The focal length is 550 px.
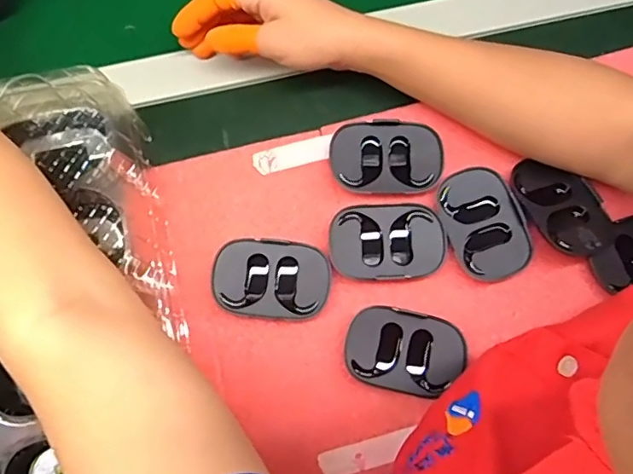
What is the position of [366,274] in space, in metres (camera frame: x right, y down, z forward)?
(0.038, 0.029, 0.415)

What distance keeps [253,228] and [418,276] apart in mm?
133

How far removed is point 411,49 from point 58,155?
0.888 ft

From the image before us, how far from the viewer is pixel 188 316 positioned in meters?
0.42

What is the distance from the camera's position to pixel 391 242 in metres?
0.42

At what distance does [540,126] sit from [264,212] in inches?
8.61

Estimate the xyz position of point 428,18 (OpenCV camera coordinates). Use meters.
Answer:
(0.099, -0.192, 0.484)

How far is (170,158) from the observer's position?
455 millimetres

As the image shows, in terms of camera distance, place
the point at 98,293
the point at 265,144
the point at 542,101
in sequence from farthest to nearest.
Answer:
1. the point at 265,144
2. the point at 542,101
3. the point at 98,293

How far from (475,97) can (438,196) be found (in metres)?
0.08

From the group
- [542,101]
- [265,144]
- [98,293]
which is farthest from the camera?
[265,144]

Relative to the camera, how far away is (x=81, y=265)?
30.5 centimetres

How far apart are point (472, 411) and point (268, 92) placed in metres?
0.30

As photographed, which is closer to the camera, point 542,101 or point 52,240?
point 52,240

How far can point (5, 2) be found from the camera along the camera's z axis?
478 mm

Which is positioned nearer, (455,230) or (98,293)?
(98,293)

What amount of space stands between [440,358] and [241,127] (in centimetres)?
24.5

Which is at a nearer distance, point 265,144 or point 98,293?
point 98,293

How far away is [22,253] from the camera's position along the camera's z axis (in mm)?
286

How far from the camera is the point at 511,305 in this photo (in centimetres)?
42.5

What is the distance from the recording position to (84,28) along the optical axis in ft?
1.97

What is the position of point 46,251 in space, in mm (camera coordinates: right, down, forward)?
(-144, 8, 295)

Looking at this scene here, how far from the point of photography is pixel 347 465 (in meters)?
0.40
